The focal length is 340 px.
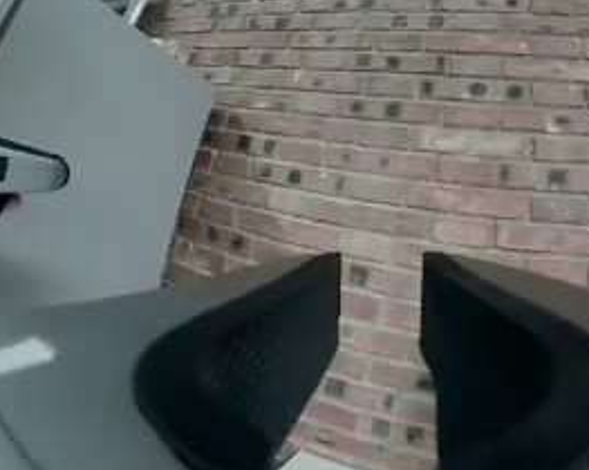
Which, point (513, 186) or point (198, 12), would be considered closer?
point (513, 186)

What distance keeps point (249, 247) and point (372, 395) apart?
1.280 feet

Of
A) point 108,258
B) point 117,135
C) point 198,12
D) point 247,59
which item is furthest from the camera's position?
point 198,12

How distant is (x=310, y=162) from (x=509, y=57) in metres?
0.49

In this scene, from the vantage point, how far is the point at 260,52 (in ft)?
2.72

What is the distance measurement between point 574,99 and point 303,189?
600mm

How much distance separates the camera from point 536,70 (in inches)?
20.25

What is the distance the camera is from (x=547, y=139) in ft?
1.70

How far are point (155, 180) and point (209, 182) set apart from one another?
0.528 feet

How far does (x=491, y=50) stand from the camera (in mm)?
556

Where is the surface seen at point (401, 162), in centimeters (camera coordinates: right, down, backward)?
(21.1, -13.7, -65.3)

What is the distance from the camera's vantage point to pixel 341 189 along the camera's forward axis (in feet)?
2.34

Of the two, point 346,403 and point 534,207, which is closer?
point 534,207

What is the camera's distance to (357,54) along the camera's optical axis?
27.59 inches

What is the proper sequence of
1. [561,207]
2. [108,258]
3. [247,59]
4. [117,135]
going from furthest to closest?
1. [247,59]
2. [108,258]
3. [117,135]
4. [561,207]

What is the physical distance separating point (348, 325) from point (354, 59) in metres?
0.57

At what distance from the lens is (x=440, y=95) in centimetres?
61.4

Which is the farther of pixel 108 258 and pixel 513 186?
pixel 108 258

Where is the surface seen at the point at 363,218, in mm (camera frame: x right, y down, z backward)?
(135, -30, -688)

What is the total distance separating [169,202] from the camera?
78.9 centimetres

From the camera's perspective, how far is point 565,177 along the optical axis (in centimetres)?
50.6

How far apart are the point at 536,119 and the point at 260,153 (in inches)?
24.15

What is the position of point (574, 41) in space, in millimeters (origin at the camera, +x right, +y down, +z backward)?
(577, -357, -468)
